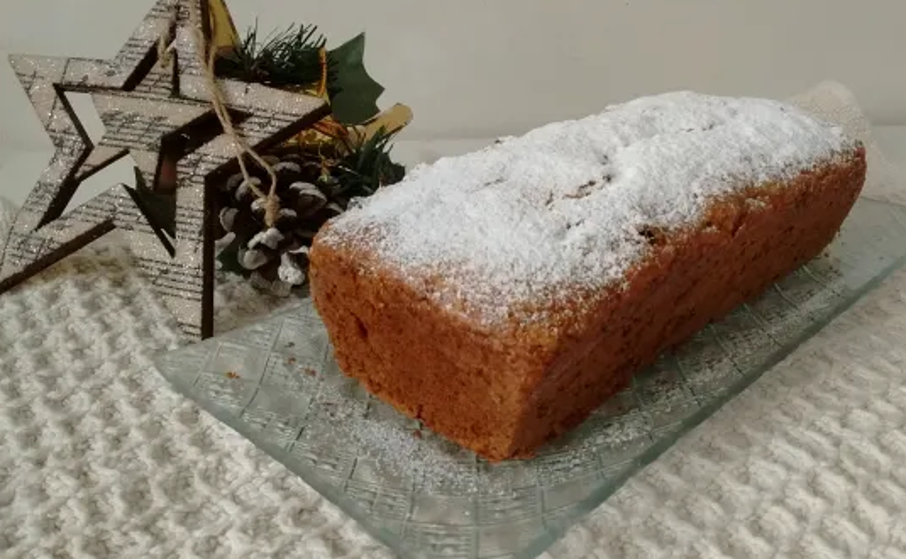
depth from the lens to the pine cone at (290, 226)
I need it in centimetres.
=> about 74.7 cm
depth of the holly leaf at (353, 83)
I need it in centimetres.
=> about 80.5 cm
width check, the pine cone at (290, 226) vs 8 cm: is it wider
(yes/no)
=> no
